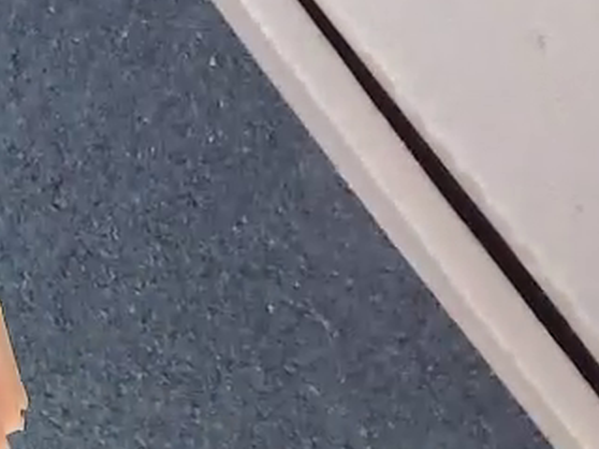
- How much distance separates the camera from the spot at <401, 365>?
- It's roughly 22.1 cm from the lens.
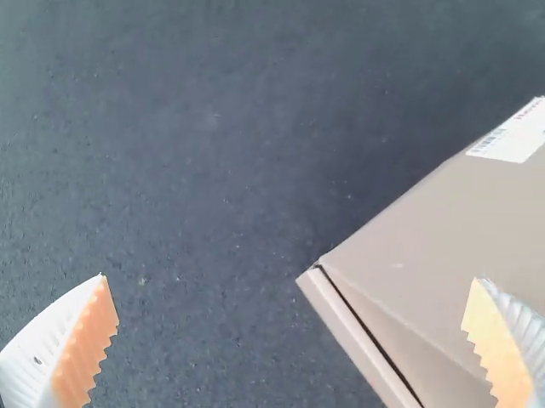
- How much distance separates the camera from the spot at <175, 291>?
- It's roughly 29.1 cm from the lens.
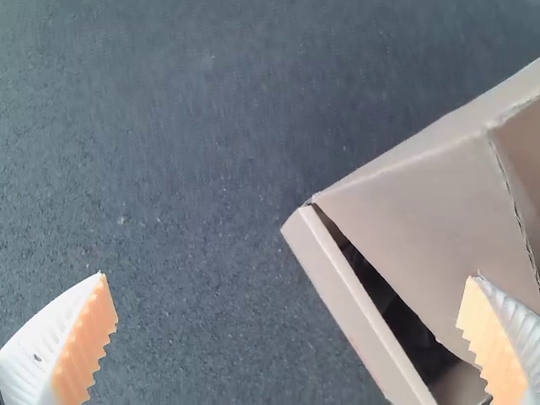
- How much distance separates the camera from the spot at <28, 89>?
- It's roughly 28.1 cm from the lens.
